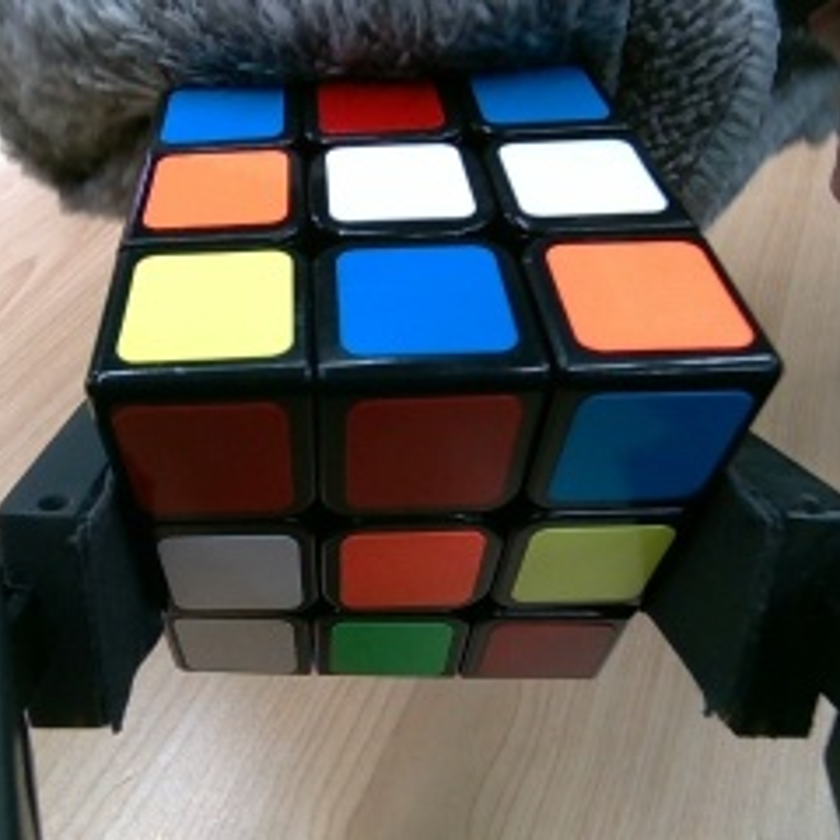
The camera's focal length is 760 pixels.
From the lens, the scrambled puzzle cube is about 67 millimeters away.
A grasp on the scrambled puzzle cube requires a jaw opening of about 59 millimeters.
